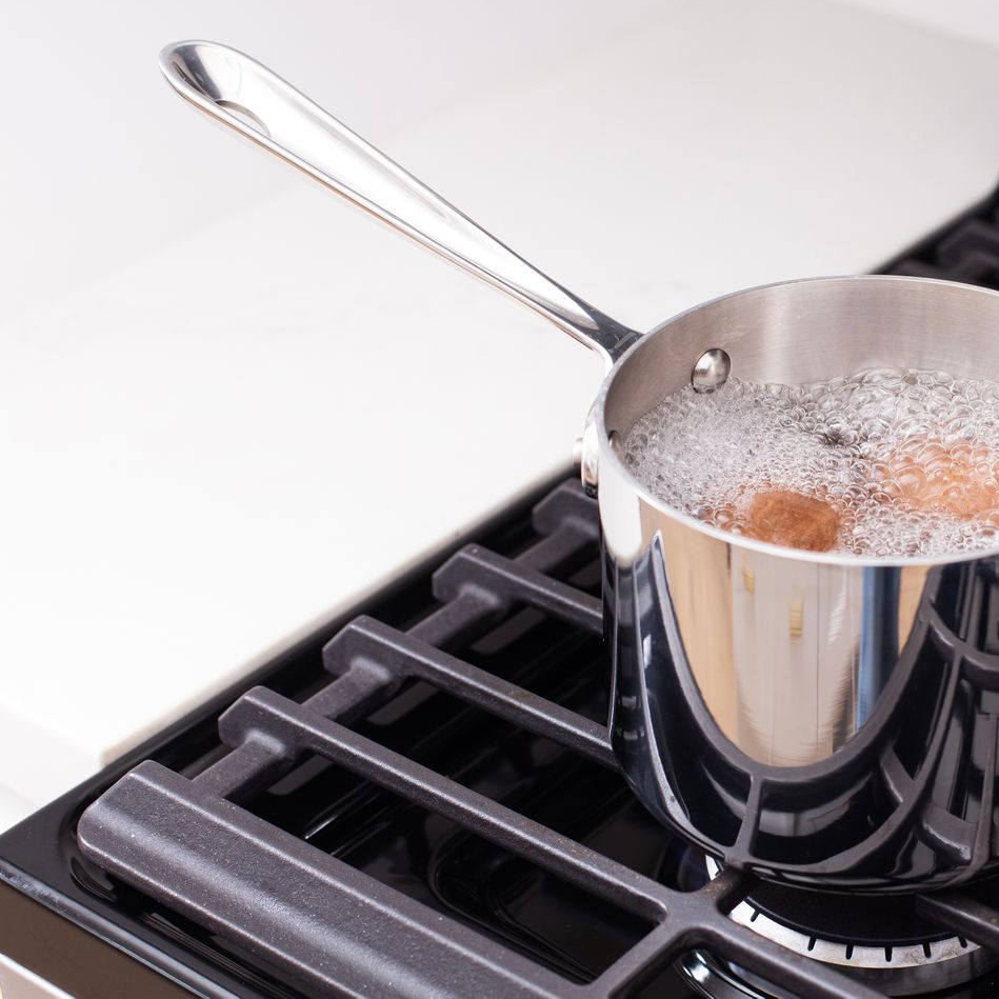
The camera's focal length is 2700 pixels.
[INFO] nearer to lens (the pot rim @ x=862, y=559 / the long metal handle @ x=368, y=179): the pot rim
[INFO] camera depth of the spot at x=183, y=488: 100.0 centimetres
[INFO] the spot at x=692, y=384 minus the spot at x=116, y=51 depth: -30.3 centimetres
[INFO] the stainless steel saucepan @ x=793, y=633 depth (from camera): 73.1 centimetres
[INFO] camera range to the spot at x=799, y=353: 84.8 centimetres
